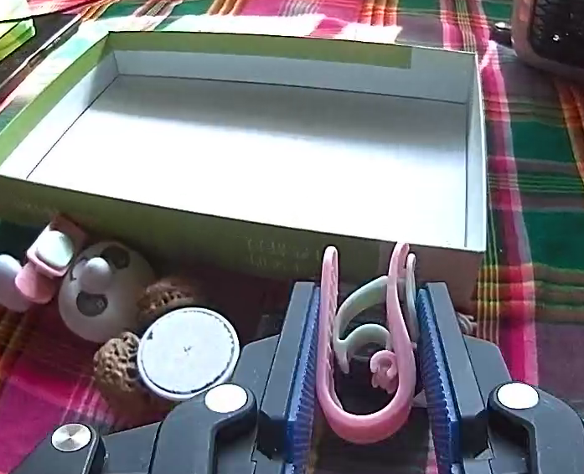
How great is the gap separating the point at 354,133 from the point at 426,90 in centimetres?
5.4

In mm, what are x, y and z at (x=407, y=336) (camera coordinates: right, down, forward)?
(24, 22, 108)

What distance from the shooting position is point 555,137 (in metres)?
0.264

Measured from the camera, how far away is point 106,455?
2.93 inches

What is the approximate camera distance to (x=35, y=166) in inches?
10.68

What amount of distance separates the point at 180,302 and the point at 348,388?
0.284 feet

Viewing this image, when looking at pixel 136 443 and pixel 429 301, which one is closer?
pixel 136 443

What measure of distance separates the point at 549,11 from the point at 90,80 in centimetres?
29.8

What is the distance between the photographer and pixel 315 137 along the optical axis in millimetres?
273

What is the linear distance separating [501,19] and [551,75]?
9.7 centimetres

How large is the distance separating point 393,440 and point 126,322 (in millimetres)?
106

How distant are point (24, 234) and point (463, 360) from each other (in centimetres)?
23.1

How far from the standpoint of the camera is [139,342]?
16.9cm

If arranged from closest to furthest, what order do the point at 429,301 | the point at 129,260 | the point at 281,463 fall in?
the point at 281,463 < the point at 429,301 < the point at 129,260

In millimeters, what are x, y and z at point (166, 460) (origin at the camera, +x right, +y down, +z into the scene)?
(-19, 33, 69)

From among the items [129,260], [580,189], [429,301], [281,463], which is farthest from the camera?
[580,189]

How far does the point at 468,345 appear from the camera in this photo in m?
0.090

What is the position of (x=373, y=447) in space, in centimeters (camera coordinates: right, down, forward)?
(2.5, 7.2, 16.4)

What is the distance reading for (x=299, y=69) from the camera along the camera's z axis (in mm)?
296

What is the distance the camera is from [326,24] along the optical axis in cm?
36.8

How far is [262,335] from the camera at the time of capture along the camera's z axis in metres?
0.197

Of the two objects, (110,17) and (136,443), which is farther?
(110,17)

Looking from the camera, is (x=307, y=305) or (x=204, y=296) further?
(x=204, y=296)
